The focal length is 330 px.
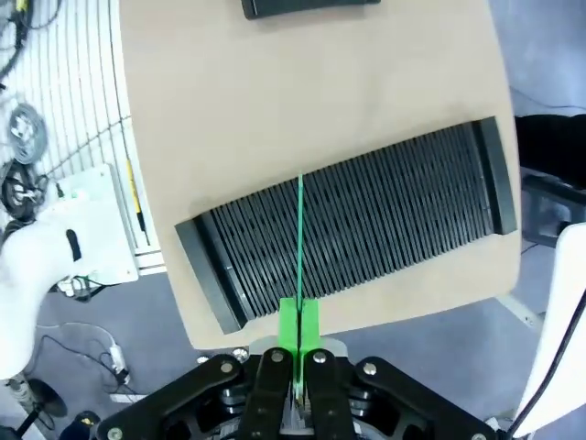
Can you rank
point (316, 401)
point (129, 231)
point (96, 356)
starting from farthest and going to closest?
point (96, 356)
point (129, 231)
point (316, 401)

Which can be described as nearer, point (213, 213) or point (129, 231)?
point (213, 213)

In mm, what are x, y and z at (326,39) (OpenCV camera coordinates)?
(47, -269, 413)

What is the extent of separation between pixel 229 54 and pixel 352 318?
447 millimetres

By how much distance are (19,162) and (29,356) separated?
0.476 m

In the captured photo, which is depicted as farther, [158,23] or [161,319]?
[161,319]

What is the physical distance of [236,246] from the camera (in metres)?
0.463

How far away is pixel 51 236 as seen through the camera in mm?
432

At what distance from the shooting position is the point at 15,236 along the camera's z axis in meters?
0.380

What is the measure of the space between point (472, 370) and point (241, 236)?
1.793m

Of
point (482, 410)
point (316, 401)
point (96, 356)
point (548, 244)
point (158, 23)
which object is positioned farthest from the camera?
point (482, 410)

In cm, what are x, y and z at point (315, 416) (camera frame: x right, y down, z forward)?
(0.6, 5.1, 7.8)

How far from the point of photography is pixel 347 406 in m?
0.082

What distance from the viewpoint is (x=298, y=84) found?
1.410 feet

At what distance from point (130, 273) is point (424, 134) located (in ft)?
2.002

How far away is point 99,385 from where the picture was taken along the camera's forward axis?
160.0 cm

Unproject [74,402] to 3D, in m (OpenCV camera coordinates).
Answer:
(-1.500, 1.196, 1.653)

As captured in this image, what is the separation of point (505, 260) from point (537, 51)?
1.450 m

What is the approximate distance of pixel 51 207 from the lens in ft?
1.878

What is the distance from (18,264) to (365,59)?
0.589 metres

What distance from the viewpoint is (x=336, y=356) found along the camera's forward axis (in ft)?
0.353

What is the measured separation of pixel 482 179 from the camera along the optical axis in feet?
1.433

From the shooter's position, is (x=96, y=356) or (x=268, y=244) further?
(x=96, y=356)
